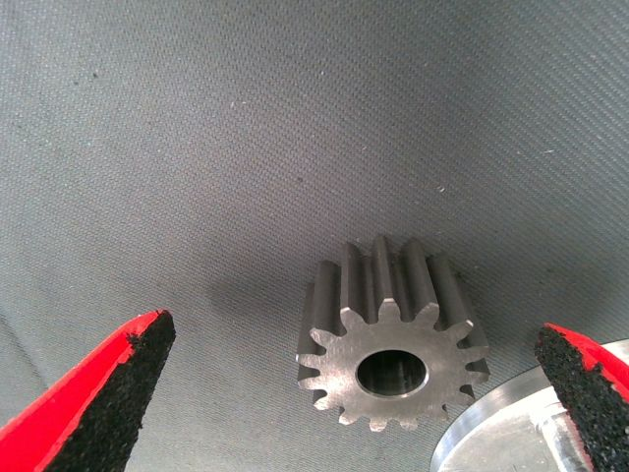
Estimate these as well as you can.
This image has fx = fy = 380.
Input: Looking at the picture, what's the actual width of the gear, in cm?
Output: Close to 3.9 cm.
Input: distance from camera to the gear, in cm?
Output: The gear sits about 9.1 cm away.
